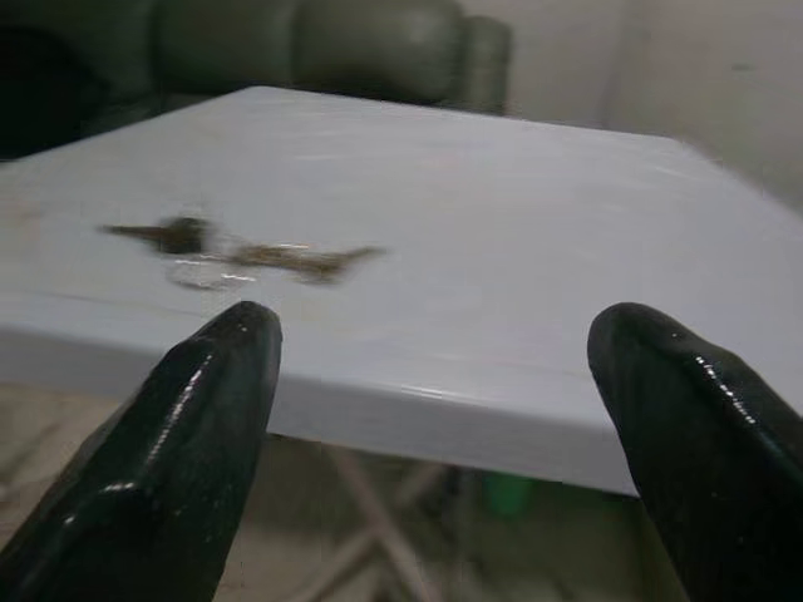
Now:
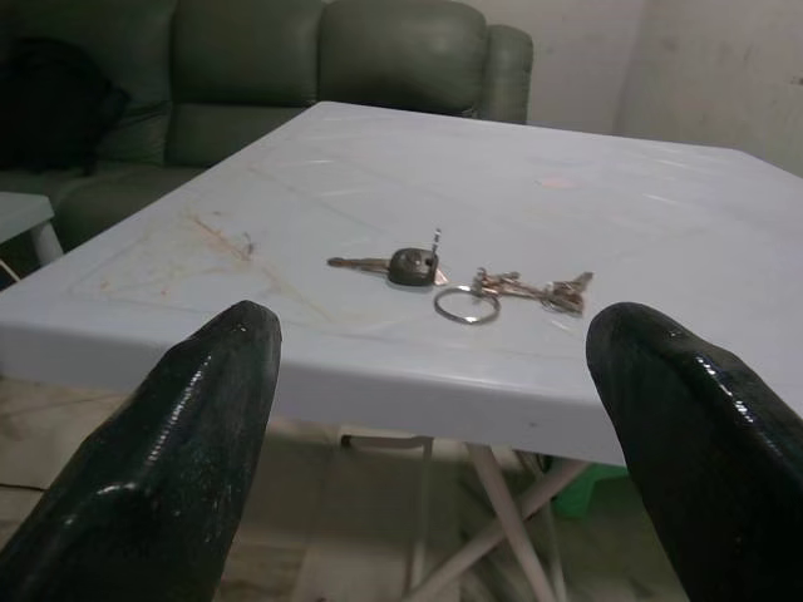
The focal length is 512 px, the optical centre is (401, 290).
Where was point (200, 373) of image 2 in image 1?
on the gripper
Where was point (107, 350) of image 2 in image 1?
out of view
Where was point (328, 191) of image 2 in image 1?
[169, 161]
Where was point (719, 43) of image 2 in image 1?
[684, 28]
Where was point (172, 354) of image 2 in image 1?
on the gripper
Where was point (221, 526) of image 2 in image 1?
on the gripper
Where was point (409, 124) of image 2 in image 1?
[329, 107]
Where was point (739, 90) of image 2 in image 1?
[697, 76]
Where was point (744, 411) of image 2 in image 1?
on the gripper
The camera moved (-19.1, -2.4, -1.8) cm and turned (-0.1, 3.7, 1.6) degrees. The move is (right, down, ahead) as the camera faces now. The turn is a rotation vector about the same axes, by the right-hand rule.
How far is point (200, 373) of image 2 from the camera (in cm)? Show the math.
Same point in image 1: it moves with the camera, so can't triangulate
Depth by eye ≈ 7.0 cm
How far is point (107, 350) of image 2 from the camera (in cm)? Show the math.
Same point in image 1: out of view, so can't triangulate
Depth by eye ≈ 26.9 cm
